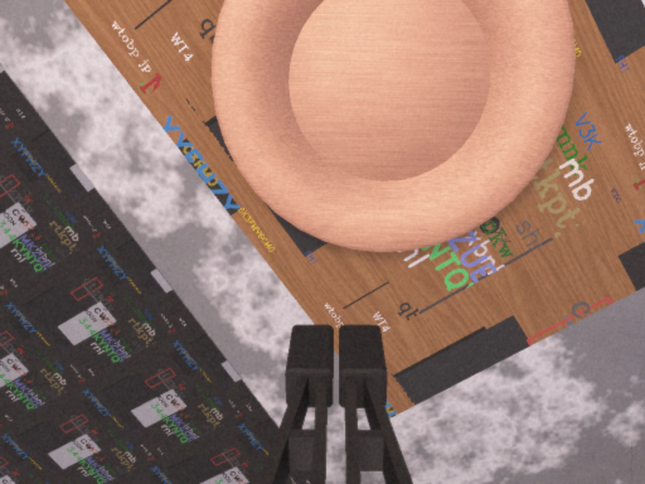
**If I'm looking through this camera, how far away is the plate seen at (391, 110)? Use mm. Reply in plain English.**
It's 386 mm away.

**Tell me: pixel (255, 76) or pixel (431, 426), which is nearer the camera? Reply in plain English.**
Closer: pixel (255, 76)

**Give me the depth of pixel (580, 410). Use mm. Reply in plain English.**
Depth: 479 mm.

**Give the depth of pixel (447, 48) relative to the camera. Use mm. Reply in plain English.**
Its depth is about 370 mm.

